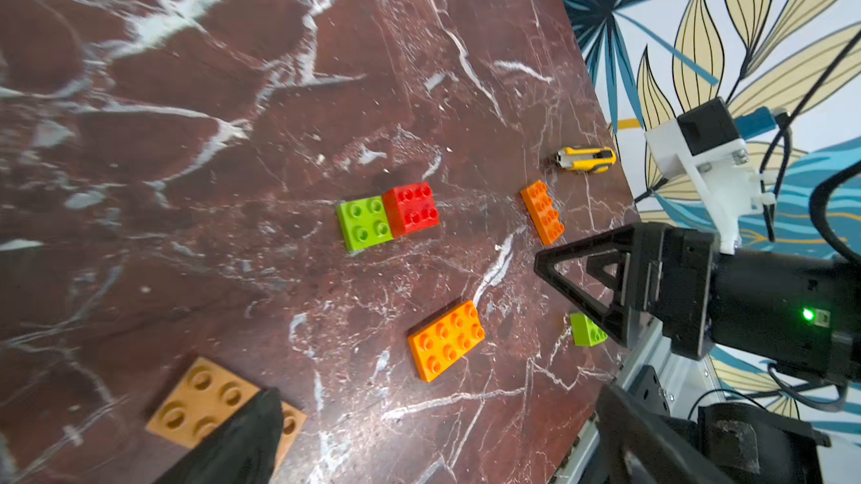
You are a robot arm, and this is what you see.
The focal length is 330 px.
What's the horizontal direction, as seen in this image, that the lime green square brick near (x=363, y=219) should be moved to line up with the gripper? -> right
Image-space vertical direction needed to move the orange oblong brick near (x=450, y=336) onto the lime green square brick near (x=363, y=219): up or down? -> up
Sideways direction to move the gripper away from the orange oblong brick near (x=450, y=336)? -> left
